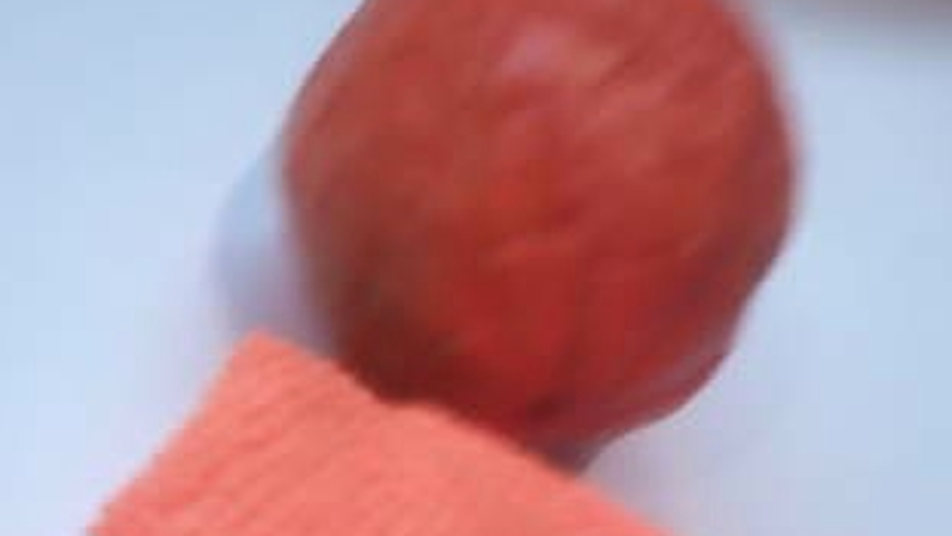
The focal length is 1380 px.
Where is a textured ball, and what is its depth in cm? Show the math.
Location: (540, 173)
Endpoints: (319, 60), (757, 279)
Apparent span = √((757 - 319)² + (279 - 60)²) = 490 px
True span ≈ 6.6 cm
Depth = focal length × true span / apparent span = 1380 × 6.6 / 490 = 18.6 cm
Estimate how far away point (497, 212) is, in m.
0.171
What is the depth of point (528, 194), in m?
0.169
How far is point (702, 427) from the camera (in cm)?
24.3
